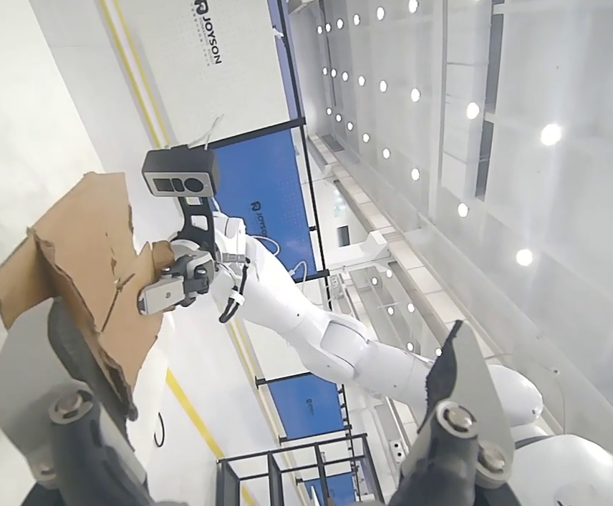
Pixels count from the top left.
**The point at (x=382, y=255): more than 1500cm from the lens or not? Return JSON.**
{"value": false}

**Next: depth of the point at (x=465, y=75) minus depth of the point at (x=577, y=454). Answer in cm. Return JSON.**
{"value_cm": 490}

**Tell me the distance from the viewpoint to the point at (x=461, y=173). Answer in cm. Return JSON.**
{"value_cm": 571}

**How do the point at (x=259, y=470) and the point at (x=1, y=496) compare, which is closer to the camera? Return JSON.**
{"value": "point at (x=1, y=496)"}

**Where along the depth axis is the point at (x=200, y=456), counting from the camera? Answer in cm. Return JSON.**
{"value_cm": 196}

**How far apart are the point at (x=382, y=255) and the point at (x=461, y=173) in real space, point to point? Answer in cm. Return JSON.**
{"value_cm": 213}

